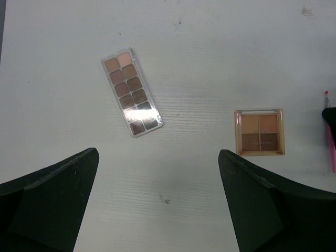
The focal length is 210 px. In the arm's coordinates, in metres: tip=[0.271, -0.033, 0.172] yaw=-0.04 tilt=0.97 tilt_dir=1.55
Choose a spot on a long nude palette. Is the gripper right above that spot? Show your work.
Long nude palette: pixel (132, 93)
Spot straight below the gripper: (165, 149)
Gap right in the picture ≈ -0.050 m
Gap up in the picture ≈ 0.085 m
Picture right, in the arm's axes = (cos(yaw), sin(yaw)) = (cos(-0.04), sin(-0.04)) = (0.999, -0.040)
Picture up, in the arm's axes = (-sin(yaw), cos(yaw)) = (0.040, 0.999)
Move = gap right × picture right + gap up × picture up = -0.050 × (0.999, -0.040) + 0.085 × (0.040, 0.999) = (-0.047, 0.087) m
Goal = tip + move = (0.271, -0.033) + (-0.047, 0.087) = (0.224, 0.054) m
Distance to move = √((-0.047)² + 0.087²) = 0.099 m
Lined up (within 0.02 m)? 0.099 ≥ 0.02, so no
